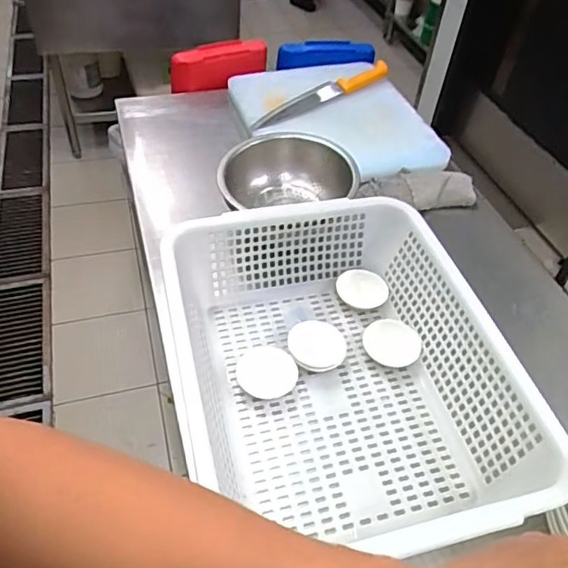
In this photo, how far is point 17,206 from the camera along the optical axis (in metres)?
2.14

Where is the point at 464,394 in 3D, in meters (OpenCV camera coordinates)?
(0.212, 0.130, 0.629)

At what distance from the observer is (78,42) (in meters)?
2.02

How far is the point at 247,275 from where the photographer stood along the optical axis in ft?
2.44

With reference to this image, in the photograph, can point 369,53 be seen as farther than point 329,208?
Yes

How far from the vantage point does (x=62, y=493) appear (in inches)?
10.68

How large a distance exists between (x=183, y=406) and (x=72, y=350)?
3.728ft

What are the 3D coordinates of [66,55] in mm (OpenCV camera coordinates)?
(-872, -917, 2157)

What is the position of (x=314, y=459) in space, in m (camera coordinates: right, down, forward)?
(0.034, 0.198, 0.608)

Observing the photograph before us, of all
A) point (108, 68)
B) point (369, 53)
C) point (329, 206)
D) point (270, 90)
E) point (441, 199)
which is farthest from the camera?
point (108, 68)

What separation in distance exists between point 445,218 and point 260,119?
0.39 meters

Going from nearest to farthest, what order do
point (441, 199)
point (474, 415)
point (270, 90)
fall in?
point (474, 415)
point (441, 199)
point (270, 90)

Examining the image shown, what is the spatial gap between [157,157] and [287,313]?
432 mm

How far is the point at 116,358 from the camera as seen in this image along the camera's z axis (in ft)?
5.56

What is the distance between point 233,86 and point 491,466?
0.90 meters

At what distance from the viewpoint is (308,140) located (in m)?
0.82

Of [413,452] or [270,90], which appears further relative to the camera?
[270,90]

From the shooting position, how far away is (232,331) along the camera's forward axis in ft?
2.38

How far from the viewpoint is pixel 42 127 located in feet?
8.35

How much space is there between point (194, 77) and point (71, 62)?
134.5 cm

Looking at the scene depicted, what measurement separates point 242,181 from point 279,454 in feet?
1.40

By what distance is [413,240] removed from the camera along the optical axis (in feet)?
2.35

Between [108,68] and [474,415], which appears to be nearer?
[474,415]
